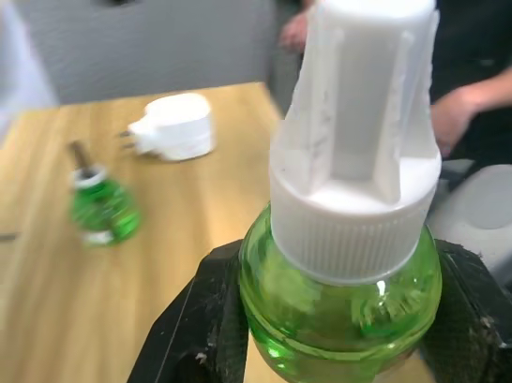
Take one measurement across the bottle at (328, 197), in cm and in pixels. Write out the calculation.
Real size ~ 2.5 cm
Opposite edges: (271, 197), (432, 197)
Size in the image = 432 - 271 = 161 px
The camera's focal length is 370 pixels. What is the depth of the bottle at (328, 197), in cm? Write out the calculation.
Depth = focal length * real size / size in the image = 370 * 2.5 / 161 = 5.7 cm
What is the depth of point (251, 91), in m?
0.461
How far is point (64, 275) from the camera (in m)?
0.260
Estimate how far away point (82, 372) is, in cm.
20.9
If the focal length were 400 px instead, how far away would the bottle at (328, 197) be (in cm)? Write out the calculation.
Depth = focal length * real size / size in the image = 400 * 2.5 / 161 = 6.2 cm
